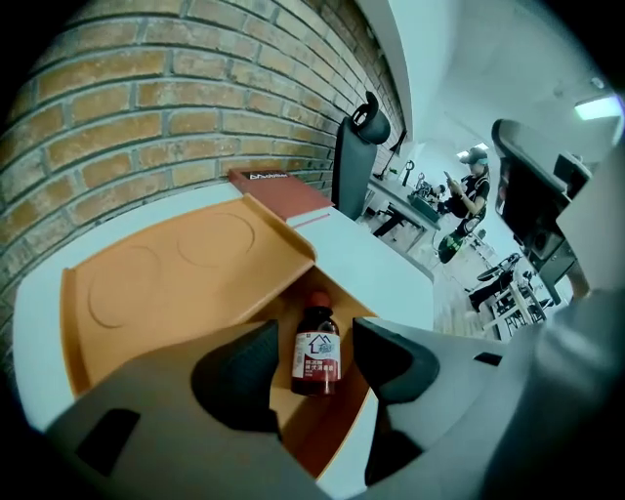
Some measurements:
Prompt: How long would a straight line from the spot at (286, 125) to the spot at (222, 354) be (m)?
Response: Close to 0.532 metres.

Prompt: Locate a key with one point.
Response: I can't answer that: there isn't a key in the photo.

